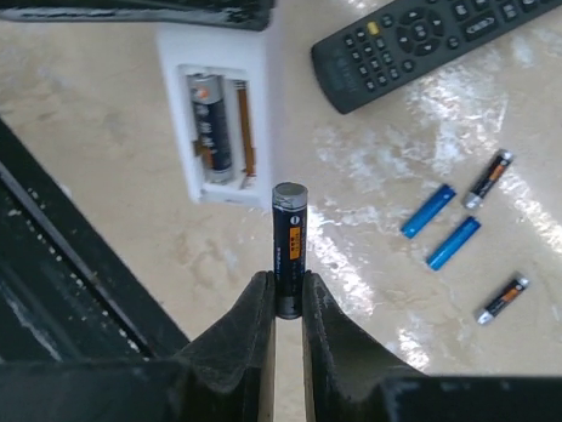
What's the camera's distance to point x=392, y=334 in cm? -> roughly 33.6 centimetres
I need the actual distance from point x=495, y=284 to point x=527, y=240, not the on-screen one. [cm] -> roughly 3.5 centimetres
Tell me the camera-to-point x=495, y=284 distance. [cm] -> roughly 31.3 centimetres
